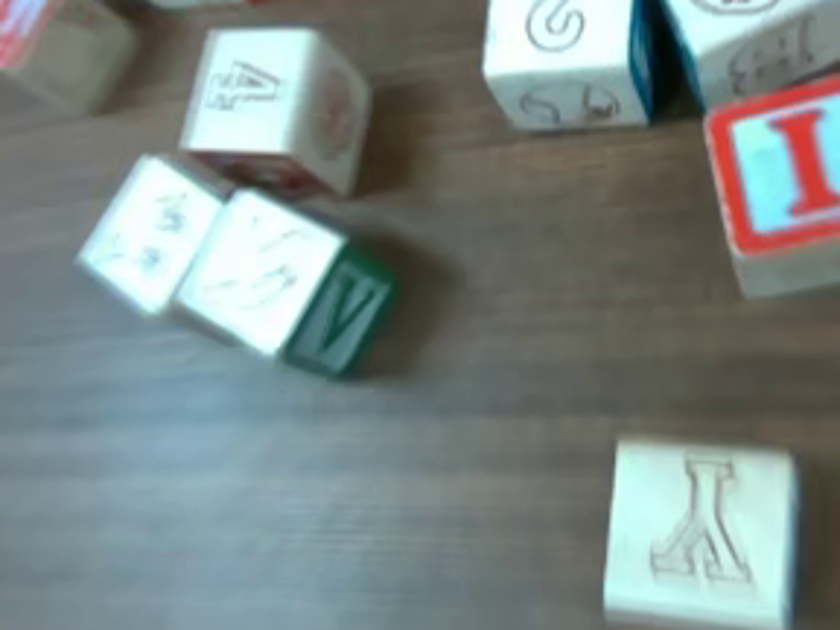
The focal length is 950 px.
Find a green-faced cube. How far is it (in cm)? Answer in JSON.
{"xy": [281, 284], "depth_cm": 20.1}
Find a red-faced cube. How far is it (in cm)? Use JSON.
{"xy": [800, 144], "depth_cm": 16.7}
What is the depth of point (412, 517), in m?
0.212
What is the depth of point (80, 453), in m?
0.249
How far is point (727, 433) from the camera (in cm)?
19.1
